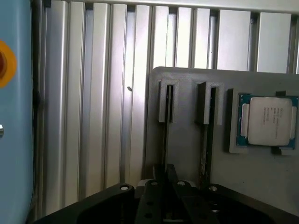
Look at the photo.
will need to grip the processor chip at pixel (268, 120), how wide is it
5.0 cm

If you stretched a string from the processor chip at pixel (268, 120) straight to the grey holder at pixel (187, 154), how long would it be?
7.6 cm

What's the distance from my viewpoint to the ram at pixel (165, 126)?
16.0 cm

